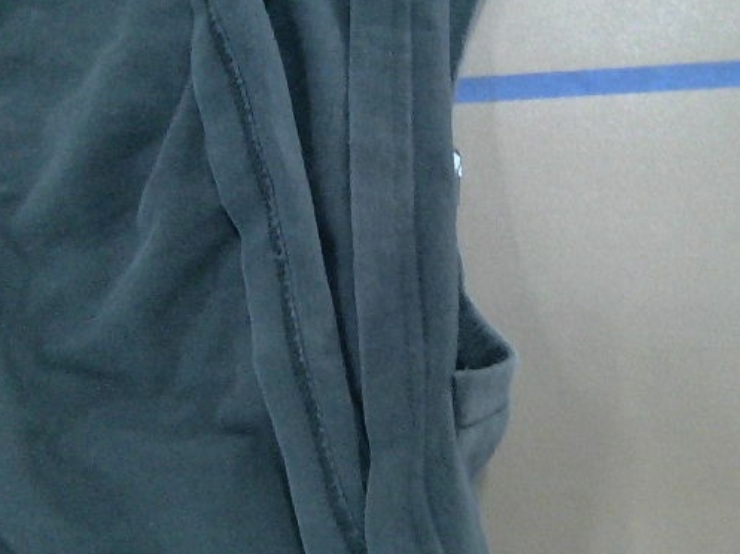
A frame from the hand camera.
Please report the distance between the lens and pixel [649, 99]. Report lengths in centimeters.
Its depth is about 24.0 centimeters.
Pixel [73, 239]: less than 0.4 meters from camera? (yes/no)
yes
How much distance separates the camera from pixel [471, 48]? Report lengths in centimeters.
Maybe 25.4 centimeters.
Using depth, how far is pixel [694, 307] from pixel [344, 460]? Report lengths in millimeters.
My estimate is 125 millimeters.
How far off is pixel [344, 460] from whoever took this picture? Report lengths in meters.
Maybe 0.201 meters.
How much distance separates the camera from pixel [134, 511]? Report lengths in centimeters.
22.4 centimeters from the camera.
